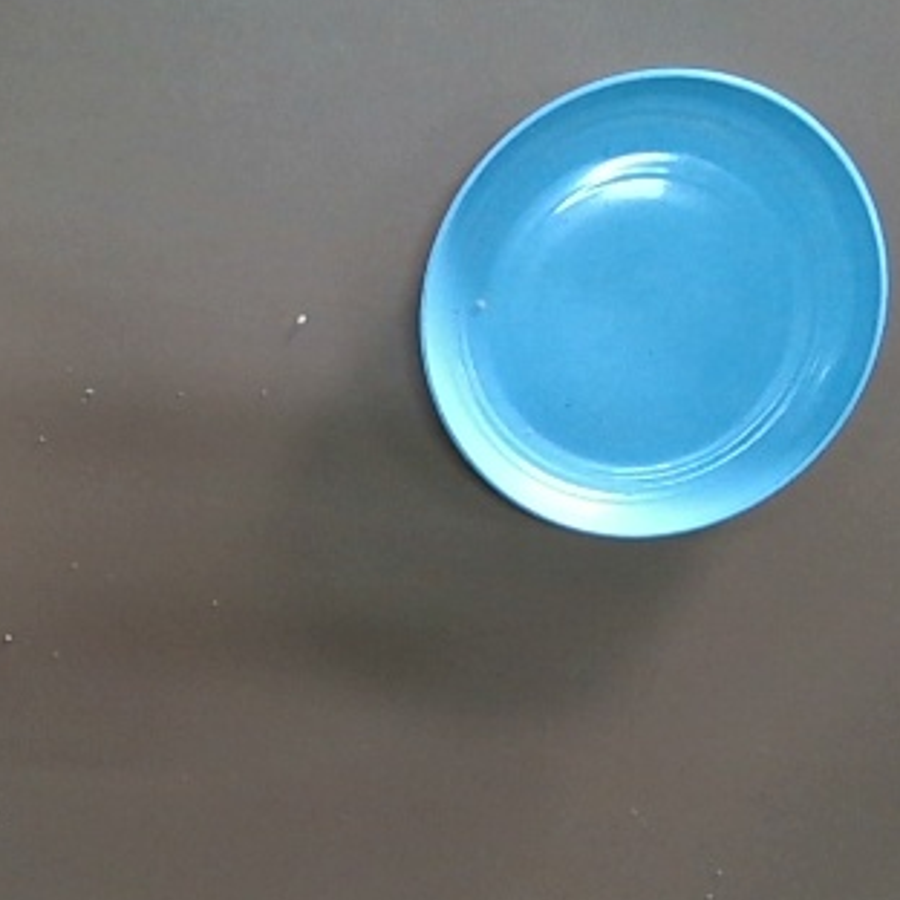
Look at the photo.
Prompt: Without touching the camera, which way should the round blue plate at (656,278) be moved sideways so that it's centred horizontally in the frame?
Response: left

Prompt: Considering the gripper fingers open to 300 millimetres, is the round blue plate at (656,278) too wide to fit between them? True or false?
Response: false

